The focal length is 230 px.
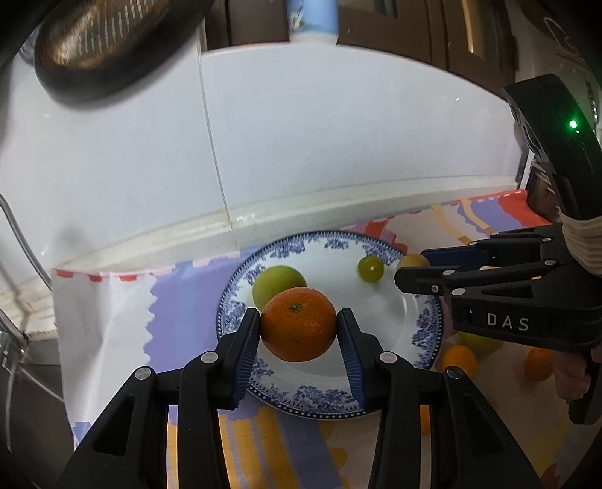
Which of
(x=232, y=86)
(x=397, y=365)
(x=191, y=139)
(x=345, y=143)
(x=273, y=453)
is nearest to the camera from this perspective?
(x=397, y=365)

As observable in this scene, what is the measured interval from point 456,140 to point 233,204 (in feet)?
1.208

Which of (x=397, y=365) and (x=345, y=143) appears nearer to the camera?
(x=397, y=365)

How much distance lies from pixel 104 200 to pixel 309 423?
311 mm

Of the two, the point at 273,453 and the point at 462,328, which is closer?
the point at 462,328

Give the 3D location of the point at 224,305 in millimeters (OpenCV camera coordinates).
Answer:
(-72, 49, 214)

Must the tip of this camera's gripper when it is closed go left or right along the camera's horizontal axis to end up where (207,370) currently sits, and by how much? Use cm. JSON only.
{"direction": "left", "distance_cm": 3.0}

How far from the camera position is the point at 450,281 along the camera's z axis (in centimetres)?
9.9

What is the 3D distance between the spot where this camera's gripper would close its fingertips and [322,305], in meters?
0.027

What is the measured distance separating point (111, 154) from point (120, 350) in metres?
0.215

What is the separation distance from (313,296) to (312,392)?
0.090m

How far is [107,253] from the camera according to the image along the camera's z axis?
0.234 m

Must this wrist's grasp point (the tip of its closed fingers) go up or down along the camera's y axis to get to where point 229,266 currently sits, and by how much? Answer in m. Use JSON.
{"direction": "up", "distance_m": 0.021}

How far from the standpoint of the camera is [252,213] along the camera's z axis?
27.7 cm

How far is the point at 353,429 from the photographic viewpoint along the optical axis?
13.1 cm

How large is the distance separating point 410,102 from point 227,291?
32.9 cm

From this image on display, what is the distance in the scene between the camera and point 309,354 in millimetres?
102

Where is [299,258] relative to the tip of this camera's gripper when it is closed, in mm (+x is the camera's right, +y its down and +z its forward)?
(1, -31, 140)

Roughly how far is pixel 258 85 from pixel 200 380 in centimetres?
24.5

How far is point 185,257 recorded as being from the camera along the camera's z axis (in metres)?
0.267

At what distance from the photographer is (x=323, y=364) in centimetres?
17.3

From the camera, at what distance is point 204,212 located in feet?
0.841

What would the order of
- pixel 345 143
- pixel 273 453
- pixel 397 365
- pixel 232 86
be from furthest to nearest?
pixel 345 143 > pixel 232 86 > pixel 273 453 > pixel 397 365

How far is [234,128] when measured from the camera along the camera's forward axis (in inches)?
8.20

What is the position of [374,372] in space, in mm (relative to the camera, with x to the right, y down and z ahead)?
(26, 40, 68)

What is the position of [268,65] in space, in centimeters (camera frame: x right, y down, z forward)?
(-3.0, -19.1, 17.3)

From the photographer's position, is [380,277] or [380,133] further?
[380,133]
